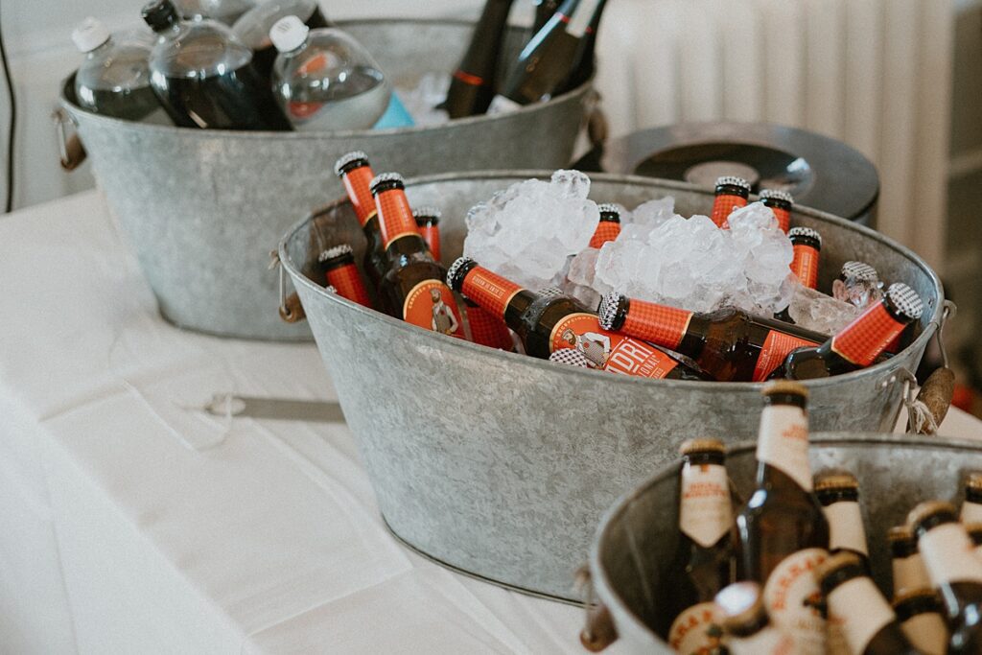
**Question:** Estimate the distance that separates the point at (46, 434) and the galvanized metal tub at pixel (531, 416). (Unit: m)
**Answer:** 0.61

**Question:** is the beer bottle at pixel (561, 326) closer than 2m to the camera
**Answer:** Yes.

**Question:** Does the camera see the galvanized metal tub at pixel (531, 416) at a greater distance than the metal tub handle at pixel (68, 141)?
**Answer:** No.

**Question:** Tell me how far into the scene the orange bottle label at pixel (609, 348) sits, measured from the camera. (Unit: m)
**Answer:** 1.23

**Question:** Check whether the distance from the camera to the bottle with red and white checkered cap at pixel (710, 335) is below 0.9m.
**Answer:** No.

